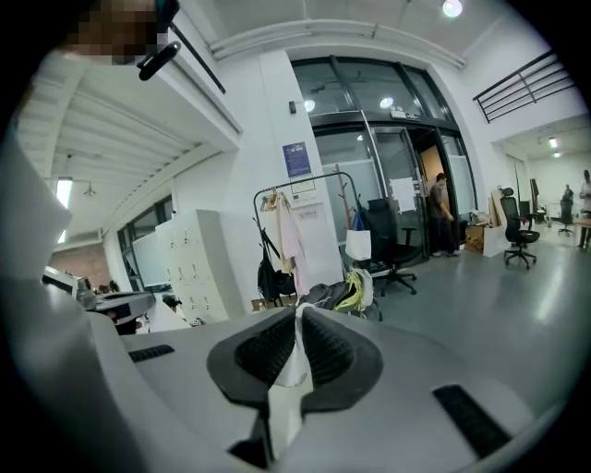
**What's the z-distance of the clothes rack at (287, 227) from the camera (metres)?**
Approx. 1.16 m

**Need depth of the spot at pixel (354, 238) from the camera. I need it in metres.**
Approx. 1.29 m

**From the camera, how far is the spot at pixel (297, 155) (metres)?**
Approx. 1.65 m

**Between the clothes rack at (287, 227) and the spot at pixel (297, 155), how far is it (metres)?**
Approx. 1.10 m

**What depth would a depth sensor at the camera report for the spot at pixel (204, 147) (metres)?**
Approx. 1.61 m

**Measured from the camera, is the spot at pixel (288, 236) farther than the spot at pixel (170, 223)?**
Nope

**Tell me how far into the scene the spot at pixel (345, 272) sits, measured from the camera. I need it in metres.**
Approx. 1.98 m

